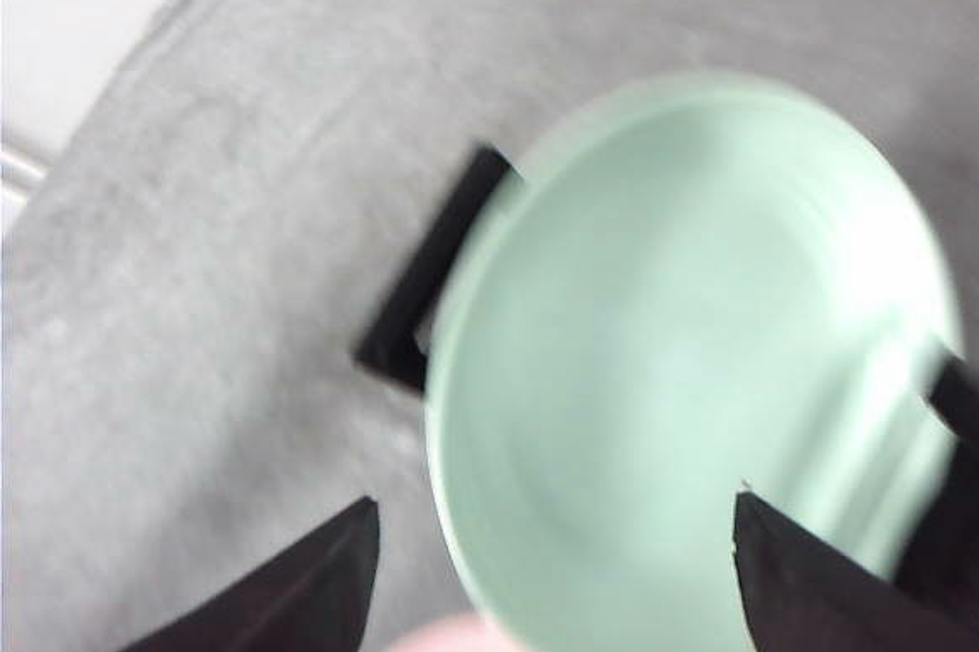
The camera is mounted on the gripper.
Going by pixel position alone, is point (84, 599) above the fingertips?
No.
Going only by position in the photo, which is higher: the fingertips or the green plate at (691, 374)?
The green plate at (691, 374).
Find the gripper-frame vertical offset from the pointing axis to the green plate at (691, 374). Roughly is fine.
38 mm down.
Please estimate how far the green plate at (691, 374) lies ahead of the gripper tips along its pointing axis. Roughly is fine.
143 mm.
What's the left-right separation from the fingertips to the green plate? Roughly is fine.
49 mm right.
